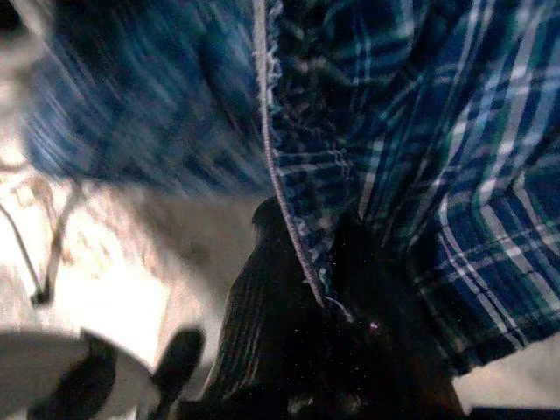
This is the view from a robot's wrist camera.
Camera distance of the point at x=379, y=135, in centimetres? Somewhere near 9.8 centimetres.
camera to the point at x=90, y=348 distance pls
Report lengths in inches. Depth: 15.1 inches.
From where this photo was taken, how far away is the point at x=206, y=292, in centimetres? 70.3 centimetres.
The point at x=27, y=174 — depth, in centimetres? 85.7 centimetres.
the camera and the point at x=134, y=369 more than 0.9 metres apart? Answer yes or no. no
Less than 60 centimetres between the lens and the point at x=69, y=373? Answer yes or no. yes
